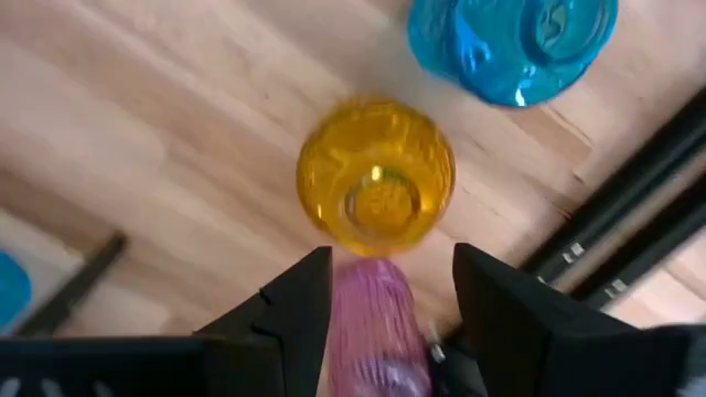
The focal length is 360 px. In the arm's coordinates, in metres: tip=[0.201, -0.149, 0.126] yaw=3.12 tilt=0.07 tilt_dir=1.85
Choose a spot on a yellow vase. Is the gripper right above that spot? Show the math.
Yellow vase: at (376, 169)
Spot straight below the gripper: (384, 207)
Error right in the image ≈ -0.003 m
Error up in the image ≈ 0.015 m
Image right, in the arm's axes = (cos(yaw), sin(yaw)) = (cos(3.12), sin(3.12)) = (-1.000, 0.022)
Image up, in the arm's axes = (-sin(yaw), cos(yaw)) = (-0.022, -1.000)
Move = error right · image right + error up · image up = -0.003 · (-1.000, 0.022) + 0.015 · (-0.022, -1.000) = (0.003, -0.015) m
New position = tip + move = (0.201, -0.149) + (0.003, -0.015) = (0.204, -0.164) m
Length of the move = √(0.003² + (-0.015)²) = 0.015 m
Lined up (within 0.02 m)? 0.015 < 0.02, so yes
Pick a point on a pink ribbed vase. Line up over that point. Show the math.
Pink ribbed vase: at (376, 341)
Spot straight below the gripper: (384, 207)
Error right in the image ≈ 0.000 m
Error up in the image ≈ -0.101 m
Image right, in the arm's axes = (cos(yaw), sin(yaw)) = (cos(3.12), sin(3.12)) = (-1.000, 0.022)
Image up, in the arm's axes = (-sin(yaw), cos(yaw)) = (-0.022, -1.000)
Move = error right · image right + error up · image up = 0.000 · (-1.000, 0.022) + (-0.101) · (-0.022, -1.000) = (0.002, 0.101) m
New position = tip + move = (0.201, -0.149) + (0.002, 0.101) = (0.203, -0.048) m
Length of the move = √(0.002² + 0.101²) = 0.101 m
Lined up before the move (within 0.02 m)? 0.101 ≥ 0.02, so no
